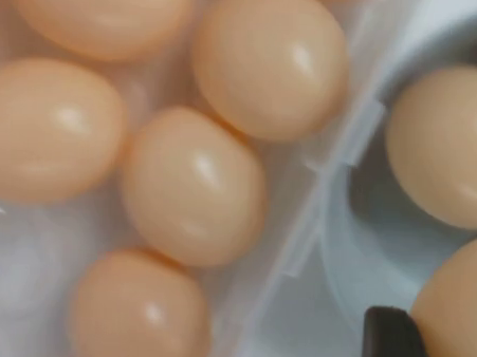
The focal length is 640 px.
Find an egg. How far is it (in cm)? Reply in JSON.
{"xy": [271, 61], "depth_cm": 17.9}
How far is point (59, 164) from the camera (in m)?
0.182
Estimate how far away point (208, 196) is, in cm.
18.8
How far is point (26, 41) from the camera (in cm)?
20.6
